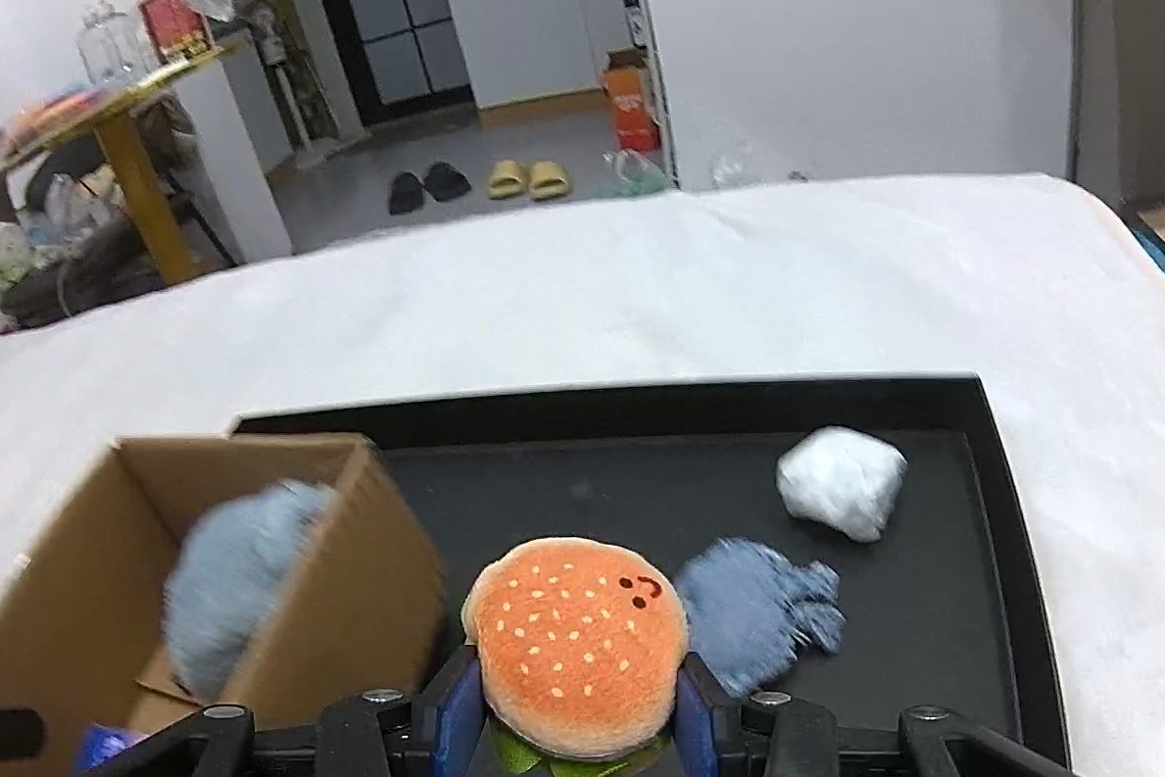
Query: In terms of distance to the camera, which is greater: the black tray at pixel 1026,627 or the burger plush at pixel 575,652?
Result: The black tray.
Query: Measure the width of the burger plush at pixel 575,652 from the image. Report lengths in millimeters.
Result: 38 mm.
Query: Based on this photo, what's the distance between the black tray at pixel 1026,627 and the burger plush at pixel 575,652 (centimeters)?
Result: 16.5 cm.
